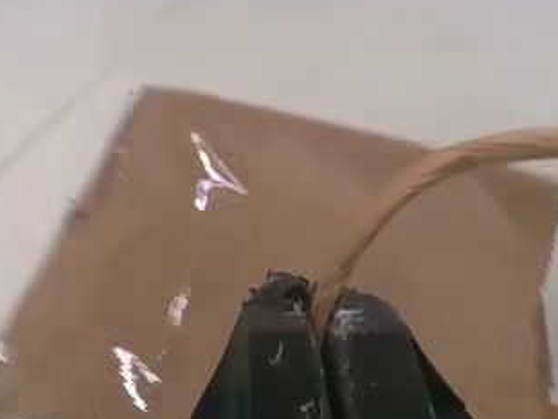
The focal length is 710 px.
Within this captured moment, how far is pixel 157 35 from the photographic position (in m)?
0.490

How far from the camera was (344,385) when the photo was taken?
0.069m

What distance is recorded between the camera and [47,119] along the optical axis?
39.8cm

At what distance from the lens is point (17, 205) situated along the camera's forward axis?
33.7 cm

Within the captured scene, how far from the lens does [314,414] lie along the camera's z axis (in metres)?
0.064

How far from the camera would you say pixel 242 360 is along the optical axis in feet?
0.237

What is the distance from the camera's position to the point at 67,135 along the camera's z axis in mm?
385

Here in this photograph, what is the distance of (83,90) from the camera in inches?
16.71

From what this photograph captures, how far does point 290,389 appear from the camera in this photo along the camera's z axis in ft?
0.221
